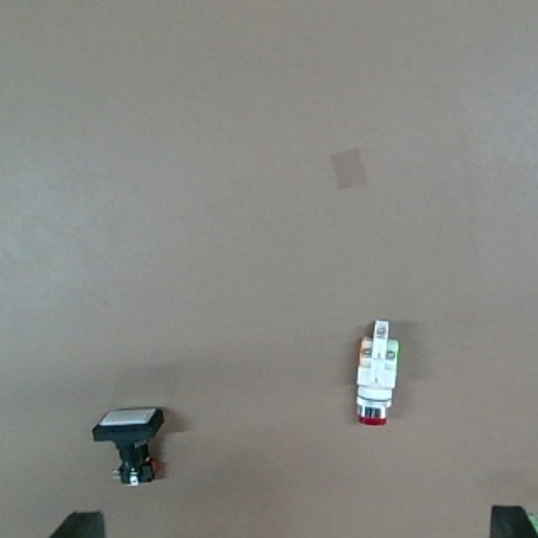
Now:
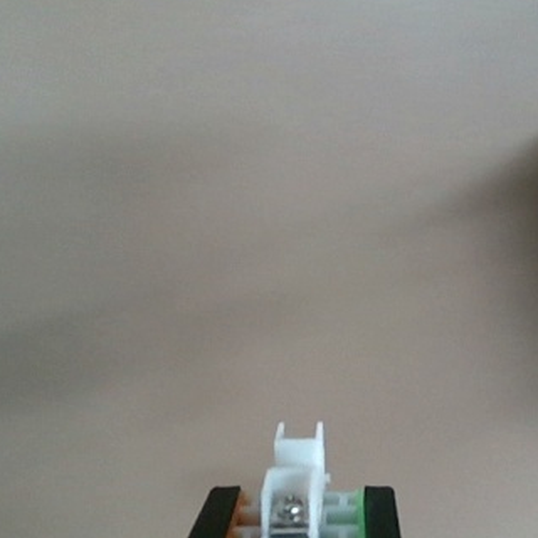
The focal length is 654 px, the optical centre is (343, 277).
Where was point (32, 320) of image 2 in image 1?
[405, 322]
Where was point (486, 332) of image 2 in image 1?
out of view
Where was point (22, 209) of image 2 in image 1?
[417, 241]
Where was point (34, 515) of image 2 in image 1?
[367, 482]
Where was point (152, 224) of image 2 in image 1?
[501, 263]
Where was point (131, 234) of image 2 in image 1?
[485, 268]
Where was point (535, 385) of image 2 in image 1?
out of view
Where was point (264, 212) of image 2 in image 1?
out of view
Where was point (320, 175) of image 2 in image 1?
out of view
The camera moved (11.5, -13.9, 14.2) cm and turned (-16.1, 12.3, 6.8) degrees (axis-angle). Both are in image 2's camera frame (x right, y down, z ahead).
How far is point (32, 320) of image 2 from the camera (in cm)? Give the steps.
In image 1: (405, 322)
Lens distortion: small
Corrected for the turn = (405, 322) rotated by (16.1, -12.3, -6.8) degrees = (257, 136)
Shift in x = 257 - 32 = 225 px
Pixels from centre = 257 - 343 = -86 px
Depth = (focal length * move right - pixels from centre * move ahead) / shift = (654 * 11.5 - (-86) * 14.2) / 225 = (7521 - (-1221.2)) / 225 = 8742.2 / 225 = 38.9 cm
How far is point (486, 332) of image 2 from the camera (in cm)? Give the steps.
In image 1: out of view, so can't triangulate
Depth by eye: about 44.3 cm
